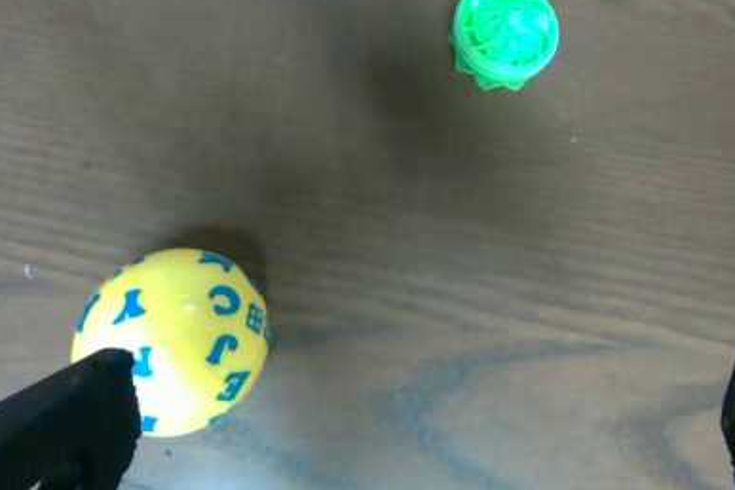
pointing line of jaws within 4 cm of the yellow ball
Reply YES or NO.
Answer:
NO.
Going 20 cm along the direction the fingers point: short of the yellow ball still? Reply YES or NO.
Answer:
NO.
